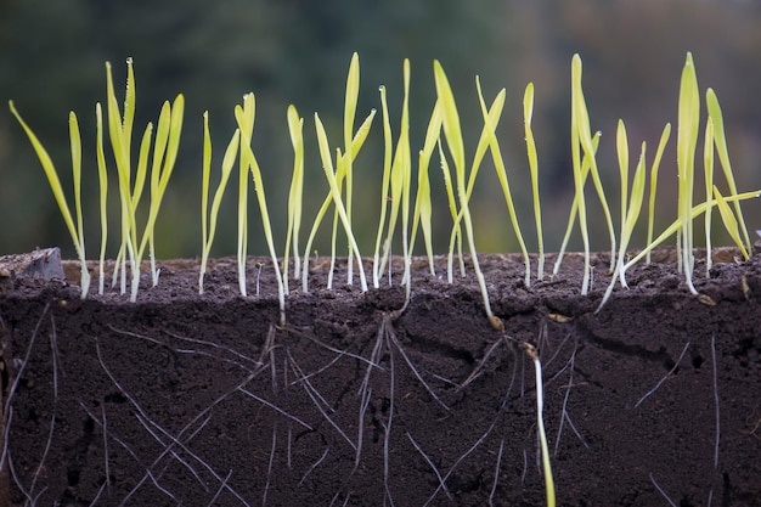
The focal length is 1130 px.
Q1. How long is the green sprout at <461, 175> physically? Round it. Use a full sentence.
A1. Measured along its longest side, the green sprout at <461, 175> is about 4 inches.

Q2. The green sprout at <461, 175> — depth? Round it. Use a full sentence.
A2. The green sprout at <461, 175> is at a depth of 17 inches.

